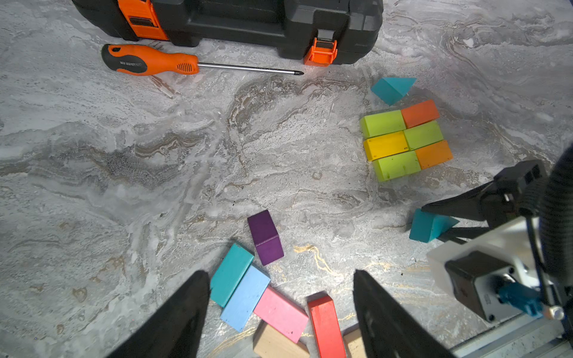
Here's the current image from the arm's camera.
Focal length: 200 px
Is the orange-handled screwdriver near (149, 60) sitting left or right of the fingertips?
It's left for the orange-handled screwdriver near (149, 60).
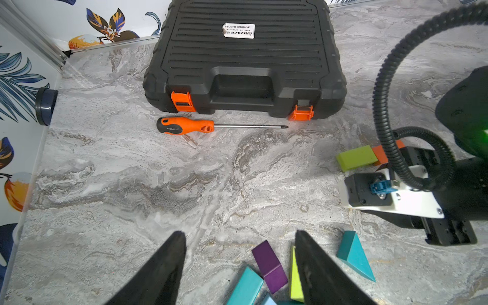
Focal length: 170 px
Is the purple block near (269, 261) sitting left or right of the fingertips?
It's right for the purple block near (269, 261).
